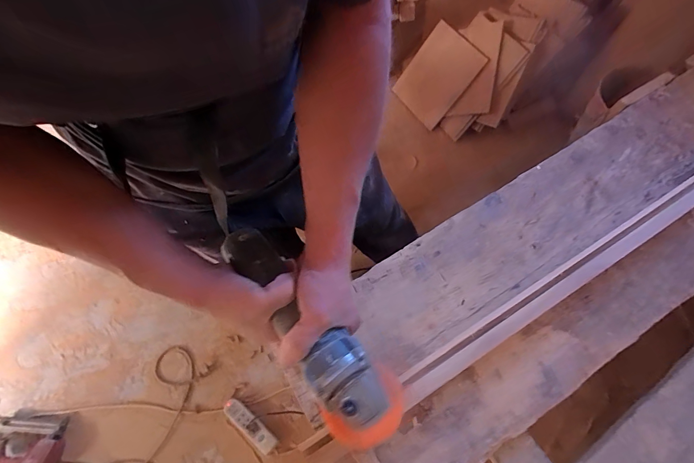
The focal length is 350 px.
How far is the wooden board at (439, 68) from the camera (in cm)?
159.8
